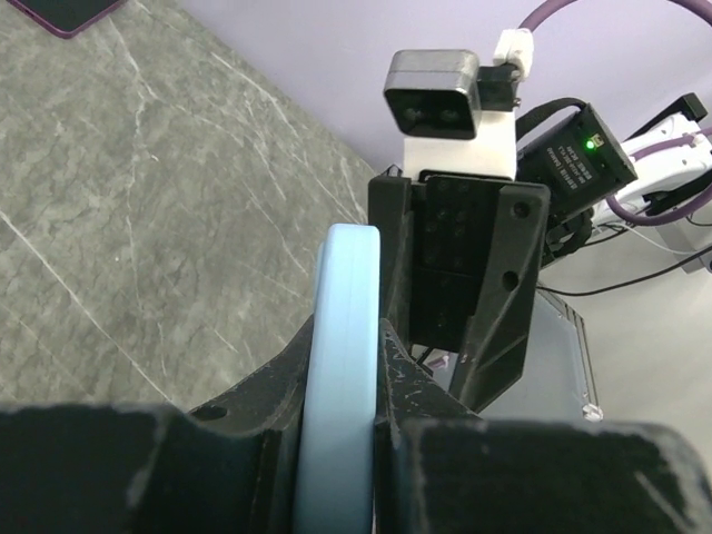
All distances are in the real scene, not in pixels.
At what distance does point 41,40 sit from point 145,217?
0.206 m

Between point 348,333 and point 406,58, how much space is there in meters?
0.174

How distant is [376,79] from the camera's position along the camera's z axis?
703 millimetres

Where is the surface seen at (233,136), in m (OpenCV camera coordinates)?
(-0.148, -0.158, 0.587)

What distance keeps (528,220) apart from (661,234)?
719mm

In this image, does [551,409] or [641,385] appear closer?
[551,409]

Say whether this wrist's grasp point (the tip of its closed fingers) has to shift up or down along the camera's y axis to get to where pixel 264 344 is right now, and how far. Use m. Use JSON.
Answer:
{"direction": "down", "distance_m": 0.057}

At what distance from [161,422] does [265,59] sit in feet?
2.455

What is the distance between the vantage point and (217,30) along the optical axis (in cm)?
68.2

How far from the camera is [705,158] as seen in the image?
0.419 metres

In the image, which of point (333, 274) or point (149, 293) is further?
point (149, 293)

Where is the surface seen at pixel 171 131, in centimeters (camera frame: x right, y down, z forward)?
(-19.9, -14.6, 52.7)

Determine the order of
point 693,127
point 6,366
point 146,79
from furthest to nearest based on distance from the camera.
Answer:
point 146,79, point 693,127, point 6,366

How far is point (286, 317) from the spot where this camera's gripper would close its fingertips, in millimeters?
366

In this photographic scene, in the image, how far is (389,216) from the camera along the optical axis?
24.3cm

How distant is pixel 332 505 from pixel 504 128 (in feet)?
0.679

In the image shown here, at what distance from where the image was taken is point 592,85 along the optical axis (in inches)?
26.24

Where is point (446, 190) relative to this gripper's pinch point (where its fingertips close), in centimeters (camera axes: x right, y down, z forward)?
(4.6, -5.7, 9.2)

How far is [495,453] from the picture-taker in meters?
0.032

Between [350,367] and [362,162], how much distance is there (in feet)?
2.268

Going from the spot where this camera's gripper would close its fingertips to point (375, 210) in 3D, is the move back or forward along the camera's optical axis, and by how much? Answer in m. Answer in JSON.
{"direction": "forward", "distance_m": 0.097}

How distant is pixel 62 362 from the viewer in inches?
13.91

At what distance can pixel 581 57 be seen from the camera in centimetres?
64.0

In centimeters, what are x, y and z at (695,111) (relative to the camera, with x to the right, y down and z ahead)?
(32.1, -14.7, 43.9)

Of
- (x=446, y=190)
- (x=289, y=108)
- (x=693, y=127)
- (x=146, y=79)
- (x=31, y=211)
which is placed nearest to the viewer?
(x=446, y=190)

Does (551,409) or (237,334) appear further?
(551,409)

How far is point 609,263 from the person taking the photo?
3.448 ft
